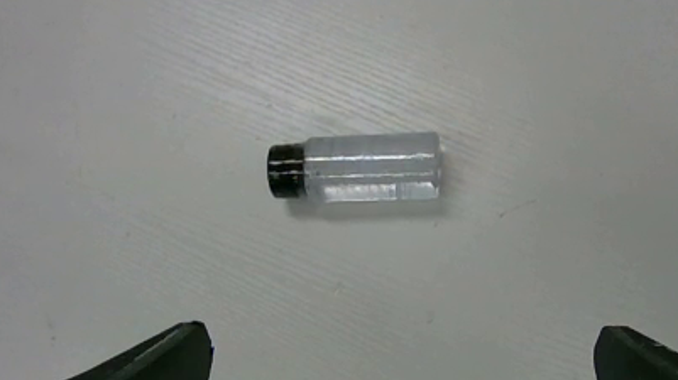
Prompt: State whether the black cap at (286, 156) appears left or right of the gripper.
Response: left

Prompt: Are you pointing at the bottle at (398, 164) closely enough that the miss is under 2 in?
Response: Nope

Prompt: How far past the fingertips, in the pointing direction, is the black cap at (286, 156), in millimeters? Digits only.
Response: 180

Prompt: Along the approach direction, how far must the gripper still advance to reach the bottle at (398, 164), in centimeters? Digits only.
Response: 17.1

